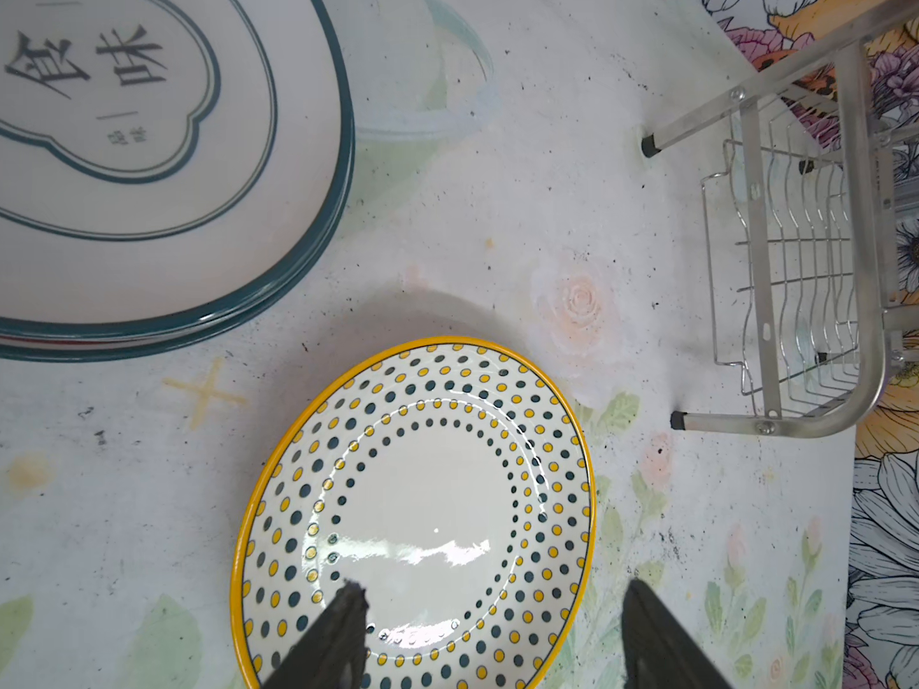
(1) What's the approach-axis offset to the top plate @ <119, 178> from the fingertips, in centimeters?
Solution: 10.7 cm.
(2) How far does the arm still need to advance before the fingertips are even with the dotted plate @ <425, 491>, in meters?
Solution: 0.135 m.
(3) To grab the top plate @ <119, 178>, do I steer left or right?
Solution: Left.
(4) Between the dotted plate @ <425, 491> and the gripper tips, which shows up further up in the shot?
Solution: The dotted plate @ <425, 491>.
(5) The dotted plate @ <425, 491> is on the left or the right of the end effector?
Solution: Left.
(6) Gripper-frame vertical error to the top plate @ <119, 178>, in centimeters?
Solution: 7.4 cm up.
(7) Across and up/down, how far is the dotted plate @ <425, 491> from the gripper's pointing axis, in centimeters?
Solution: 4.0 cm to the left, then 8.9 cm down.
